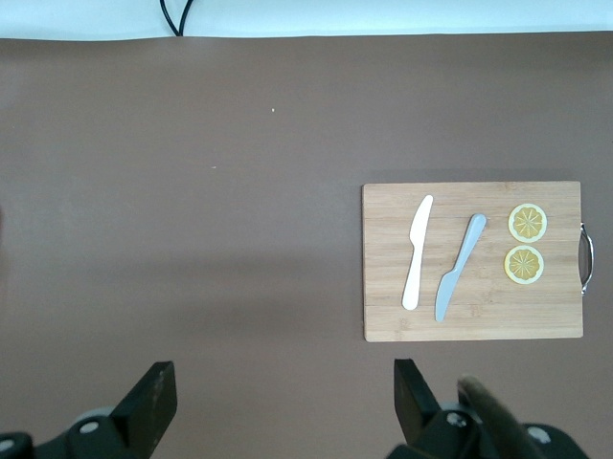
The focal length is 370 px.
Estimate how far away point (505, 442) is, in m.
0.097
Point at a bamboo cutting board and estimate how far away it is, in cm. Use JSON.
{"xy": [497, 320], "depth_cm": 55.5}
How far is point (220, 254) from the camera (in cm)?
57.0
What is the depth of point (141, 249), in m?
0.571
